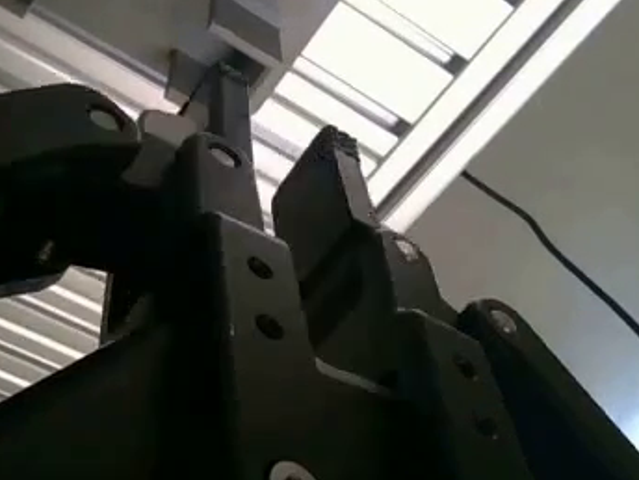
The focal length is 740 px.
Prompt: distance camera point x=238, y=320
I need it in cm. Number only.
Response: 8

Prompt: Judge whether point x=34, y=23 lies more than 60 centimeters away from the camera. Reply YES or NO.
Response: NO

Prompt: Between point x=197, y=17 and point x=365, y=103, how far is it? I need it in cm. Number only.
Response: 9

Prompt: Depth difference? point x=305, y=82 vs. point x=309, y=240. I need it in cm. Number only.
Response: 20

